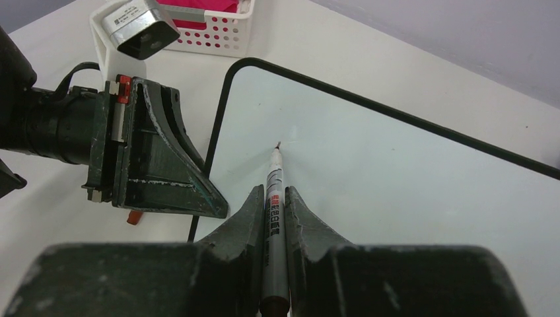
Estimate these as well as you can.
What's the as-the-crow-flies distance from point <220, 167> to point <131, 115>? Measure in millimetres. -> 75 mm
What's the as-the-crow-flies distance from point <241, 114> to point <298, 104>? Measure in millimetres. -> 44 mm
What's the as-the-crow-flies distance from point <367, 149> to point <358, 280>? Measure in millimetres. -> 159 mm
